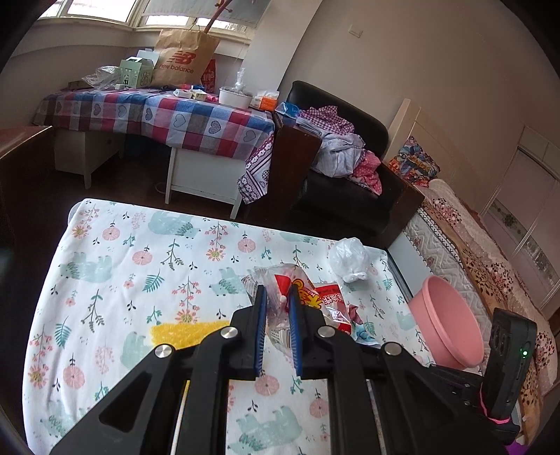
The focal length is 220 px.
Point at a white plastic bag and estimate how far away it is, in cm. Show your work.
Location: (349, 258)
Edges: (344, 238), (353, 281)
Size in the image = √((353 − 344)² + (281 − 238)²) = 44 px
Physical size ≈ 6.1 cm
Depth = focal length × physical size / size in the image = 220 × 6.1 / 44 = 30.5 cm
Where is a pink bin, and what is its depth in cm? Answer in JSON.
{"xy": [448, 324], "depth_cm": 37.3}
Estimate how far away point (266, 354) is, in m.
0.187
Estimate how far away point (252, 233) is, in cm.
29.3
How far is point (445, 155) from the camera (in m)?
1.451
